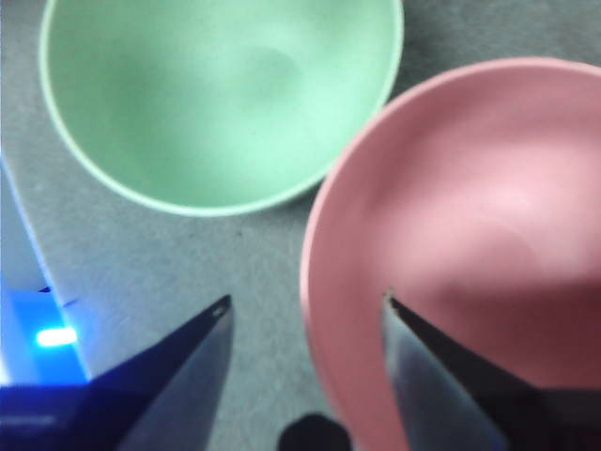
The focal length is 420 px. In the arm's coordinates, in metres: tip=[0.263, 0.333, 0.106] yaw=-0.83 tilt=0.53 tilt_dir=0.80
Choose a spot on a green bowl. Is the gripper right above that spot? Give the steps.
Green bowl: at (203, 107)
Going straight down, the gripper lands at: (307, 305)
Gap right in the picture ≈ -0.063 m
Gap up in the picture ≈ 0.106 m
Picture right, in the arm's axes = (cos(yaw), sin(yaw)) = (cos(-0.83), sin(-0.83)) = (0.675, -0.738)
Picture up, in the arm's axes = (-sin(yaw), cos(yaw)) = (0.738, 0.675)
Move = gap right × picture right + gap up × picture up = -0.063 × (0.675, -0.738) + 0.106 × (0.738, 0.675) = (0.036, 0.118) m
Goal = tip + move = (0.263, 0.333) + (0.036, 0.118) = (0.299, 0.451) m
Distance to move = √(0.036² + 0.118²) = 0.123 m
Lined up (within 0.02 m)? 0.123 ≥ 0.02, so no
